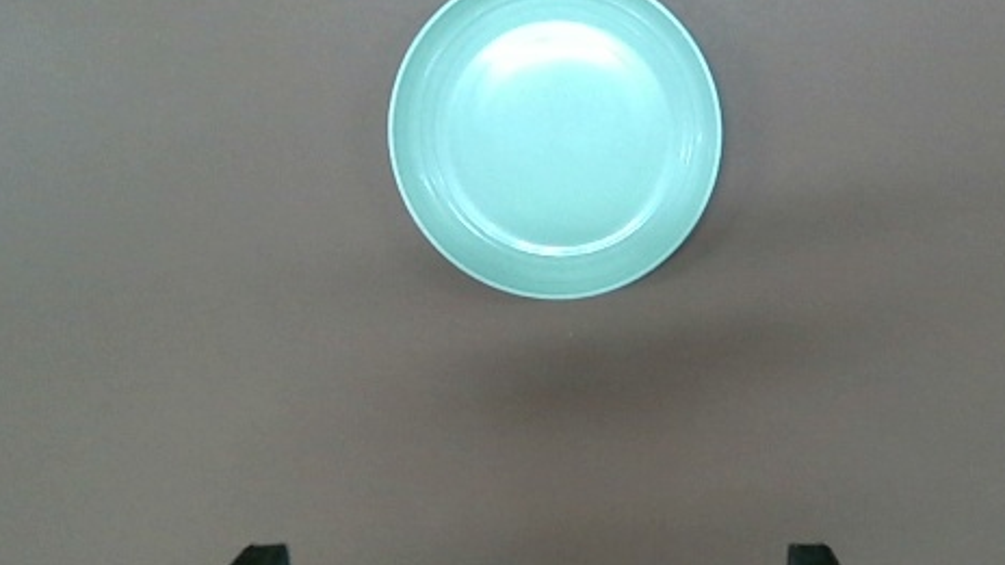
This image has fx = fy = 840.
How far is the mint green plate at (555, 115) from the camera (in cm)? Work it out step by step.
Actual span ≈ 19.5 cm
Edge pixels: (390, 132), (720, 132)
Span in the image = 720 - 390 = 330 px
Depth = focal length · actual span / span in the image = 840 · 19.5 / 330 = 49.6 cm
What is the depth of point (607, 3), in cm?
48.7
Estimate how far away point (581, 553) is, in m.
0.58
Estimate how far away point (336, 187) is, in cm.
53.2
